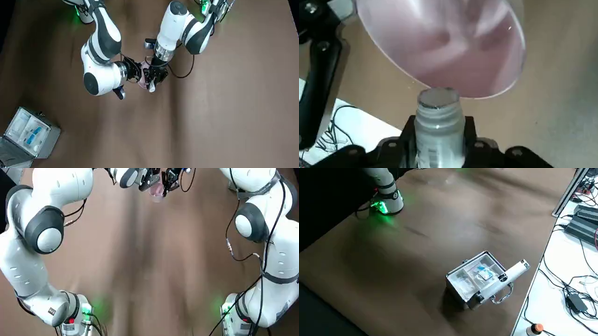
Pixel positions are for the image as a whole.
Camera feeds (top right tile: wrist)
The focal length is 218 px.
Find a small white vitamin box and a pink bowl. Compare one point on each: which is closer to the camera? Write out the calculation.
Small white vitamin box: at (438, 137), depth ≈ 12.4 cm
Pink bowl: at (441, 30), depth ≈ 21.5 cm
Depths: 12.4 < 21.5
Closer: small white vitamin box
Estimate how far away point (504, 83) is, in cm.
16.8
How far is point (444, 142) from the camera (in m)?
0.125
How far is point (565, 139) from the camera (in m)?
0.424
